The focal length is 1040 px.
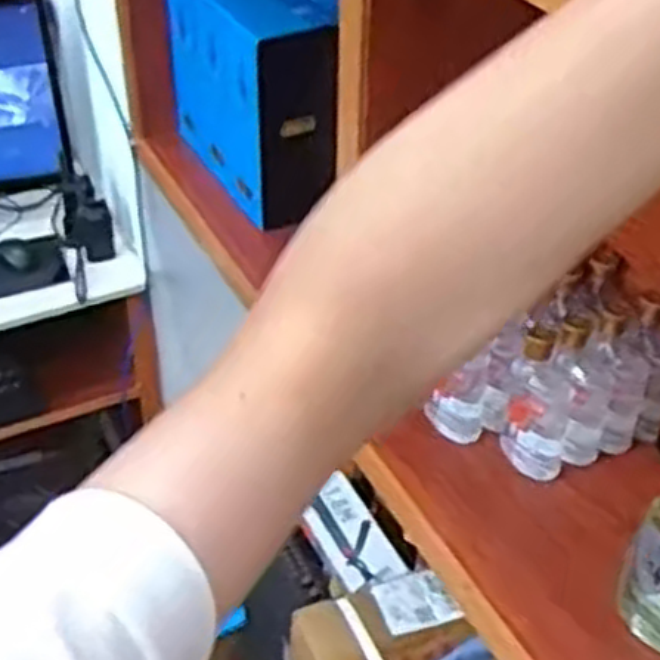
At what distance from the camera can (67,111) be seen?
5.308 feet

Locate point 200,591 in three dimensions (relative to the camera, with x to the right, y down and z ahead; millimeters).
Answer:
(-35, 71, 275)

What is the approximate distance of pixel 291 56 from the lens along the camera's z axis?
45.12 inches

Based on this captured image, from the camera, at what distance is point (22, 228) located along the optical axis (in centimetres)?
171.4

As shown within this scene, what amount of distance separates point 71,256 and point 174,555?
1.403 metres

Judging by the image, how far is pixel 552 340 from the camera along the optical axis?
2.950 feet

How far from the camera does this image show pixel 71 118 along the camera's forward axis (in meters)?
1.621

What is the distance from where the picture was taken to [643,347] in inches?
36.47

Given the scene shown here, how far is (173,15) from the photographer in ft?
4.504

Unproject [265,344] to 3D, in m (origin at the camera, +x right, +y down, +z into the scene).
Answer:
(-0.021, 0.005, 0.327)

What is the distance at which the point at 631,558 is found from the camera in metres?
0.782

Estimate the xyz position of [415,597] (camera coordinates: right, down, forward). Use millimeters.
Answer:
(99, 309, 1198)

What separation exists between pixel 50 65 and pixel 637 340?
3.483 ft

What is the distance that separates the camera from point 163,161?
148.3 centimetres

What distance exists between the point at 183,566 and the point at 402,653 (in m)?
0.936
